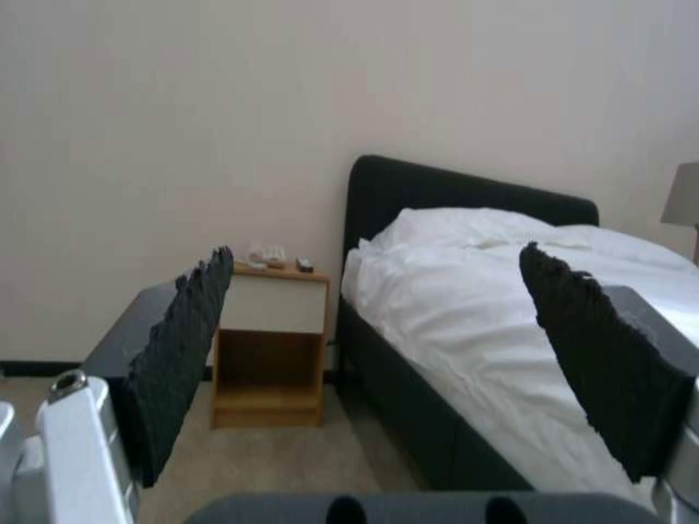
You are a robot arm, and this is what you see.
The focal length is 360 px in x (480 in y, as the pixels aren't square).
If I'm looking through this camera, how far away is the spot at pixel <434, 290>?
Looks like 2.7 ft.
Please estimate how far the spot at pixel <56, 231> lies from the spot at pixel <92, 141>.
Just about 1.0 ft.
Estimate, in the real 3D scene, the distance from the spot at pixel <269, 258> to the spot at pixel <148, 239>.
Straight line: 1.8 ft.
